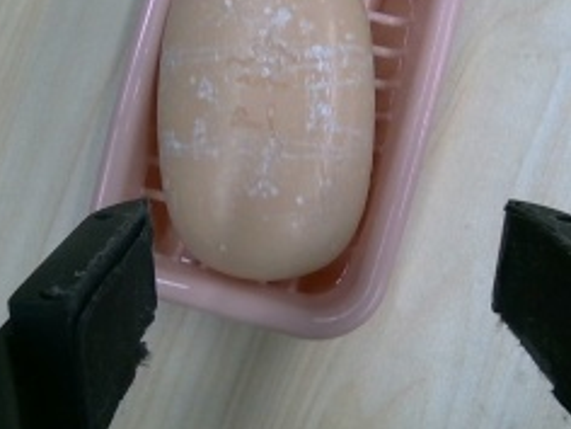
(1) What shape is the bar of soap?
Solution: It is an oblong with rounded ends.
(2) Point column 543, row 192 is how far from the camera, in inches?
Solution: 6.7
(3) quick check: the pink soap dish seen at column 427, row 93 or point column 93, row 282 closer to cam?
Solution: point column 93, row 282
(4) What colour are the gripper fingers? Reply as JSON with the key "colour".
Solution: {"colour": "black"}
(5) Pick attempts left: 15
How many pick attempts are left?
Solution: There are 15 pick attempts left.
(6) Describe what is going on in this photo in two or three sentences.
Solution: A bar of soap with white specks on it rests in a ribbed dish on a pale wood-grain surface. Two dark gripper fingers reach in from the left and right edges, and neither is touching the soap.
